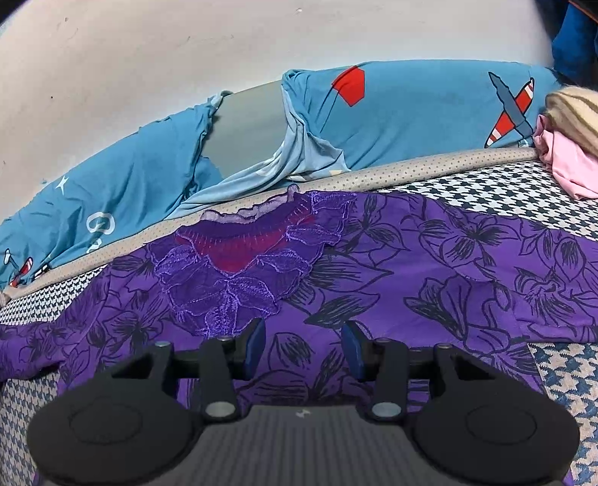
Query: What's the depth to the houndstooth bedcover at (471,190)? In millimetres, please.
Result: 319
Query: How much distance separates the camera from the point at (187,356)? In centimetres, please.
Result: 8.2
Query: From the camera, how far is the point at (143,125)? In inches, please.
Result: 17.3
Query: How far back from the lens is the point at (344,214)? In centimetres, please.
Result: 32.1
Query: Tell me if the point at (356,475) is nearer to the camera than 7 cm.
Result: yes
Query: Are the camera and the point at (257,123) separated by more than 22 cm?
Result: yes
